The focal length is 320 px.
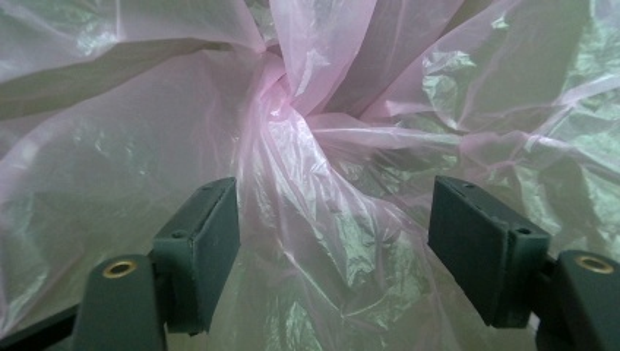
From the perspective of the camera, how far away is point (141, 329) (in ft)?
0.156

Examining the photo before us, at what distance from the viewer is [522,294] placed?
68 mm
